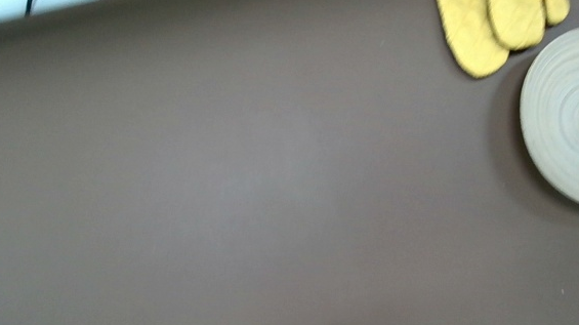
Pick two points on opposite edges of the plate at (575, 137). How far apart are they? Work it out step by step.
Actual size ≈ 28.1 cm
Edges: (573, 30), (573, 199)
Apparent size = 199 - 30 = 169 px
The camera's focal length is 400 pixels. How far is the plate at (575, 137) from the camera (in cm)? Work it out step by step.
Distance from the camera = focal length · actual size / apparent size = 400 · 28.1 / 169 = 66.5 cm
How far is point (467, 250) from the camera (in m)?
0.61
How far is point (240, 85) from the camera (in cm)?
59.5
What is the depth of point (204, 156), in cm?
58.1
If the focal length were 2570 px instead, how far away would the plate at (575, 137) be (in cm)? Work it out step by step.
Distance from the camera = focal length · actual size / apparent size = 2570 · 28.1 / 169 = 427.3 cm
